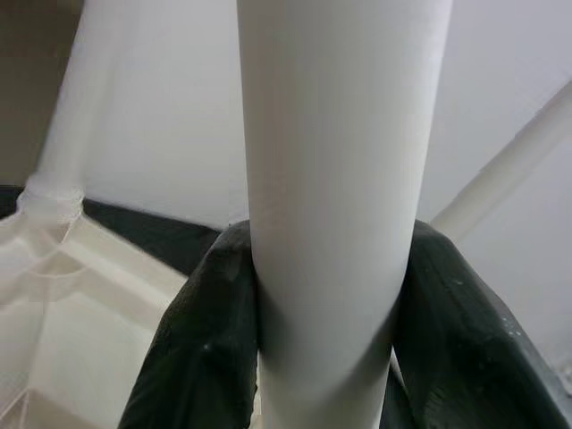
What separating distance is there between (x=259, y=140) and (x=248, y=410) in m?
0.05

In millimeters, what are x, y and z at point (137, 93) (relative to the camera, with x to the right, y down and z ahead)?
(-158, -119, 367)

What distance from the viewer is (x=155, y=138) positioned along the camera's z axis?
397 mm

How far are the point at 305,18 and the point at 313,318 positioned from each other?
5.0cm

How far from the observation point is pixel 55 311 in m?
0.31

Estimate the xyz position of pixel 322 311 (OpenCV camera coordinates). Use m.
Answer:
(0.005, 0.018, 0.066)

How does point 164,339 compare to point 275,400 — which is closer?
point 164,339

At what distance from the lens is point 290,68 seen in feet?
0.18

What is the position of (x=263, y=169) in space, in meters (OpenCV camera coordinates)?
(-0.005, -0.007, 0.063)

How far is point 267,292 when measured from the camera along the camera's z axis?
6.9 centimetres

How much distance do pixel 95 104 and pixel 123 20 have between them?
0.279 feet

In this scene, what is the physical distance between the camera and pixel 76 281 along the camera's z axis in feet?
1.14

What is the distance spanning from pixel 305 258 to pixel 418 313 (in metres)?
0.02

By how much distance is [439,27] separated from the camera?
0.06 meters

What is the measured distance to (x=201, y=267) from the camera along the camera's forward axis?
0.226 ft

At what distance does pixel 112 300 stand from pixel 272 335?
334 millimetres

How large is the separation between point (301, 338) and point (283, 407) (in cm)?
2.2

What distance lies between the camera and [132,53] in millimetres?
348

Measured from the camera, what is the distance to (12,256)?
339 millimetres
